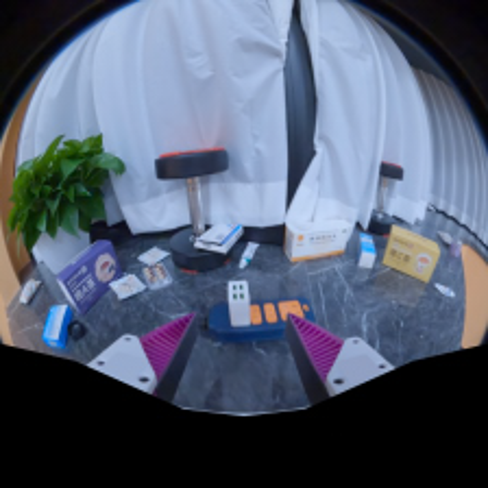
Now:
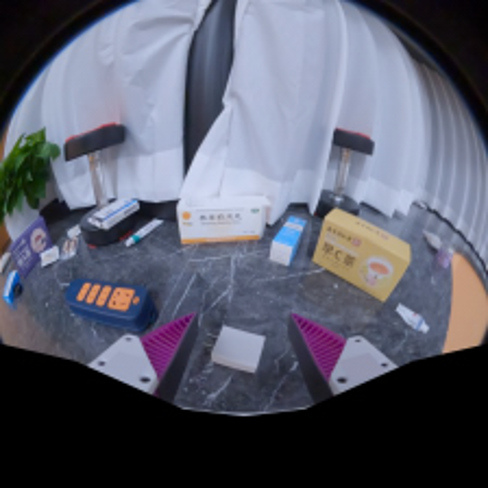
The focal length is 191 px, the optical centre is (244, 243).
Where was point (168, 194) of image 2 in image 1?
[275, 220]
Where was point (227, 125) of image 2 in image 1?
[320, 163]
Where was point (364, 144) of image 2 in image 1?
[399, 172]
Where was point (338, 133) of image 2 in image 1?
[384, 166]
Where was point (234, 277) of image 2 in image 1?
[345, 281]
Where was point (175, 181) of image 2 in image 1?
[281, 209]
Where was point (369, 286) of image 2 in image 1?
[418, 273]
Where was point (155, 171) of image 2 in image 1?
[263, 199]
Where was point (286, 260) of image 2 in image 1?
[370, 264]
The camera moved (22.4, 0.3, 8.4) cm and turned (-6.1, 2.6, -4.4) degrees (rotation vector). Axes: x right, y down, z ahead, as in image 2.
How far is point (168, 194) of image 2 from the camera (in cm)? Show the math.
Same point in image 1: (275, 220)
Lens distortion: too large to triangulate
Estimated depth ≈ 38.2 cm
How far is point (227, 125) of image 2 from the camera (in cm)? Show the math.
Same point in image 1: (320, 163)
Lens distortion: too large to triangulate
Estimated depth ≈ 32.7 cm
